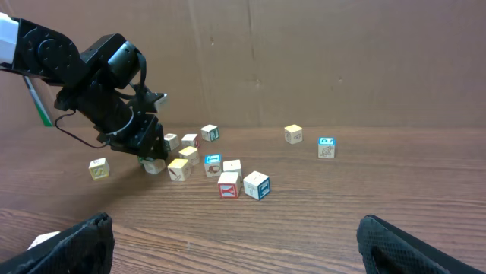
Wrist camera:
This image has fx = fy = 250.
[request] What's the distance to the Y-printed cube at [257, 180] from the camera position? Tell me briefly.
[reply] The Y-printed cube at [257, 180] sits about 38.7 cm away.
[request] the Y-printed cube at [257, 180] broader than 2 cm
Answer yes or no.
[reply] yes
